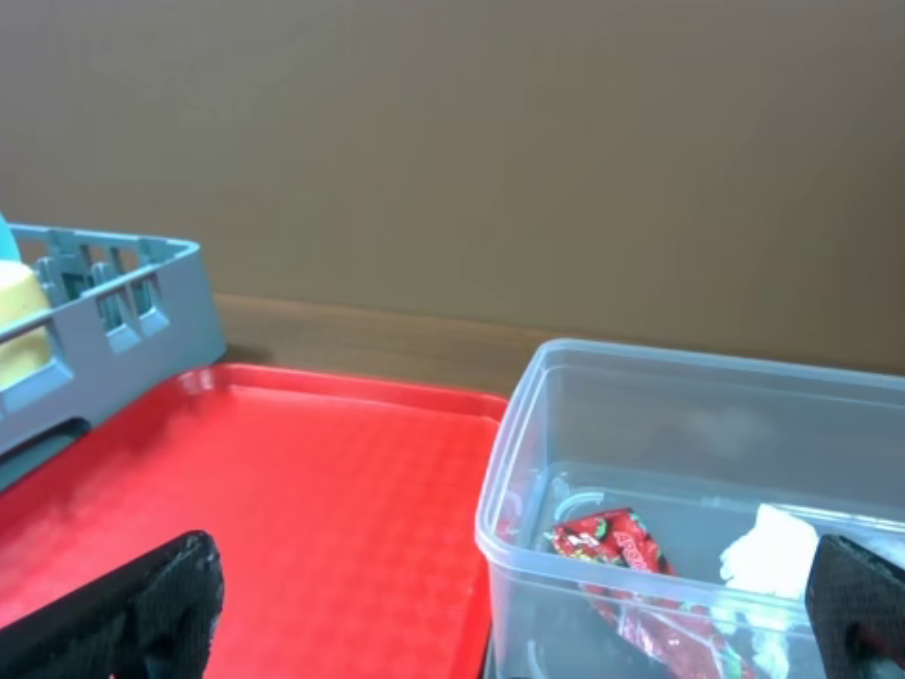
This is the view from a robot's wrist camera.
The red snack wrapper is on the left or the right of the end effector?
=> It's right for the red snack wrapper.
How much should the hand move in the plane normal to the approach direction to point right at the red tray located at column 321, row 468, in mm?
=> Move 132 millimetres left and 179 millimetres down.
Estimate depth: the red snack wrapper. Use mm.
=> It's about 342 millimetres away.
